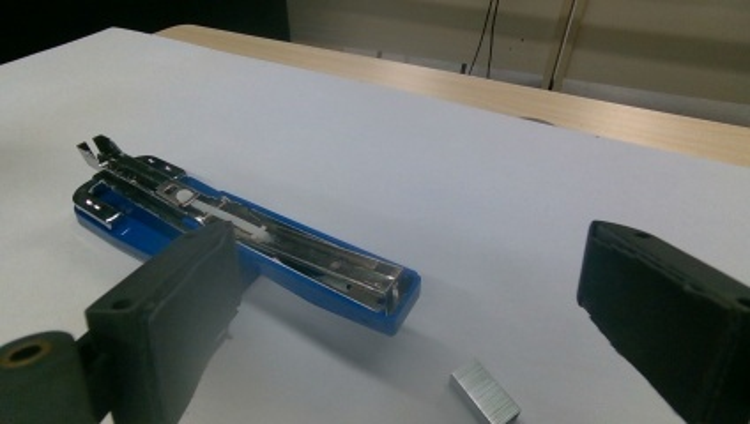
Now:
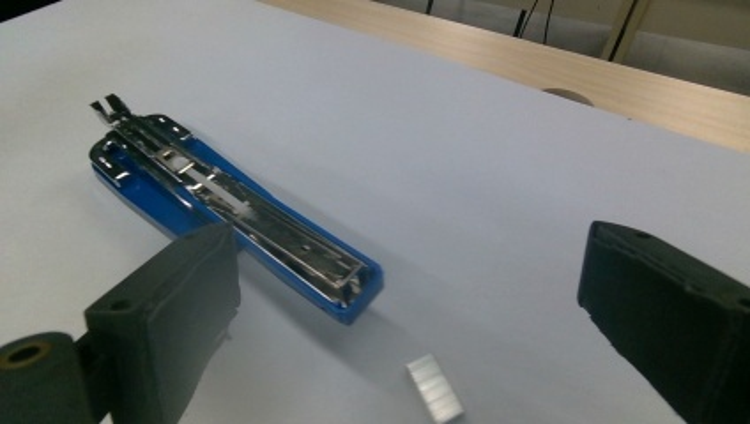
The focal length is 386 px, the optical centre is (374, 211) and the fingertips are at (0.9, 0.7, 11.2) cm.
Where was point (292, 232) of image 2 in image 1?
[318, 249]
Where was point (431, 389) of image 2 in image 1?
[482, 394]
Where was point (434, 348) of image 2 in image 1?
[474, 356]
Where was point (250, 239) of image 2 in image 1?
[274, 260]
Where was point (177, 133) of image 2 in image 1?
[170, 172]
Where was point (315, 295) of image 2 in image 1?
[357, 307]
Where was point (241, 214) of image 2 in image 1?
[260, 239]
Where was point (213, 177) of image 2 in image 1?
[222, 206]
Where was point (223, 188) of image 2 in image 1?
[235, 215]
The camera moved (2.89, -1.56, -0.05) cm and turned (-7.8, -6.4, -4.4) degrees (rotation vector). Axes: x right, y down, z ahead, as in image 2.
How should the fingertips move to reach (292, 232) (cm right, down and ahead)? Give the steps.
Match in image 1: (318, 249)
Lens distortion: small
With the camera's turn undone = (318, 249) rotated by (7.8, 6.4, 4.4) degrees = (361, 194)
Disparity in x = 361 - 292 = 69 px
Pixels from centre = 361 - 374 = -13 px
Depth = (focal length * move right - pixels from centre * move ahead) / disparity = (386 * 2.89 - (-13) * (-0.05)) / 69 = (1115.54 - 0.65) / 69 = 1114.89 / 69 = 16.2 cm
Right of the camera = (x - centre x) * depth / focal length = (292 - 374) * 16.2 / 386 = -3.4 cm
Down from the camera = (y - centre y) * depth / focal length = (232 - 211) * 16.2 / 386 = 0.9 cm
From the fingertips = (right, down, depth) - fingertips = (-3.4, 0.9, 16.2) - (0.9, 0.7, 11.2) = (-4.3, 0.2, 5.0) cm
Between the fingers? no
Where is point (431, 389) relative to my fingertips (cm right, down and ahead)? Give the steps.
Match in image 1: (482, 394)
Lens distortion: small
With the camera's turn undone = (482, 394) rotated by (7.8, 6.4, 4.4) degrees = (510, 347)
Disparity in x = 510 - 431 = 79 px
Pixels from centre = 510 - 374 = 136 px
Depth = (focal length * move right - pixels from centre * move ahead) / disparity = (386 * 2.89 - 136 * (-0.05)) / 79 = (1115.54 - (-6.8)) / 79 = 1122.34 / 79 = 14.2 cm
Right of the camera = (x - centre x) * depth / focal length = (431 - 374) * 14.2 / 386 = 2.1 cm
Down from the camera = (y - centre y) * depth / focal length = (389 - 211) * 14.2 / 386 = 6.5 cm
From the fingertips = (right, down, depth) - fingertips = (2.1, 6.5, 14.2) - (0.9, 0.7, 11.2) = (1.2, 5.8, 3.0) cm
Between the fingers? no
